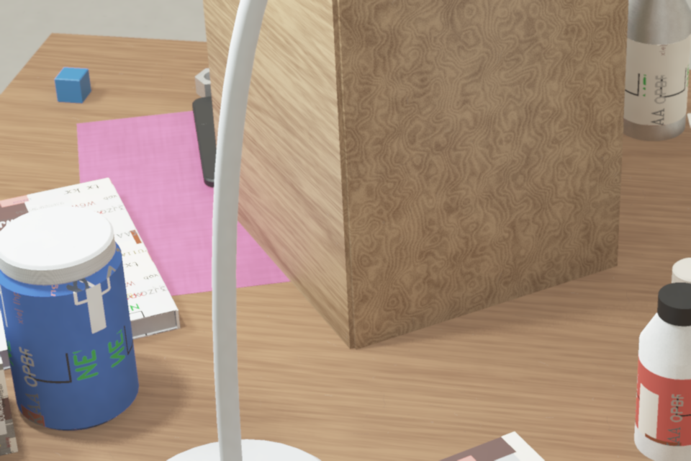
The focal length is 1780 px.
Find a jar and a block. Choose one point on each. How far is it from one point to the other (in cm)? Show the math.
Jar: at (67, 318), depth ≈ 114.3 cm
Block: at (73, 85), depth ≈ 160.0 cm
Offset in the image plane ≈ 19.8 cm
Depth offset = 160.0 - 114.3 = 45.7 cm
Straight-line distance = √(offset in the image plane² + depth offset²) = √(19.8² + 45.7²) = 49.8 cm
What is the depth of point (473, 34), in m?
1.18
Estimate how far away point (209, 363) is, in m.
1.26
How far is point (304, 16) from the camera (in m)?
1.17
